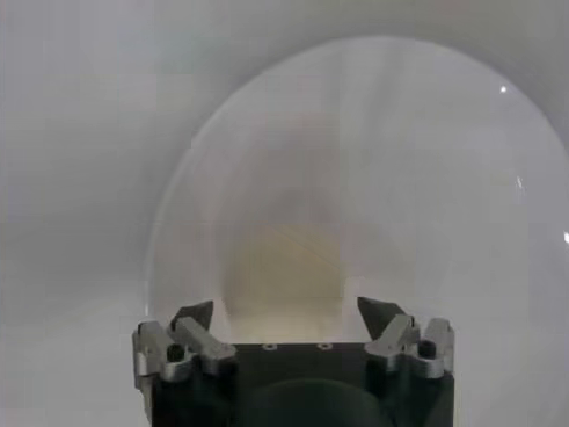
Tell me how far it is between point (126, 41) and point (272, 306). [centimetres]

19.1

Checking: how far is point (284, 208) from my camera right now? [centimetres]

25.2

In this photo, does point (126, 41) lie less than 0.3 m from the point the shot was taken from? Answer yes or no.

Yes.

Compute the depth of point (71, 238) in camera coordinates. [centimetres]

22.7

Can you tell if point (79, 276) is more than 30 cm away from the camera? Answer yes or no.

No.

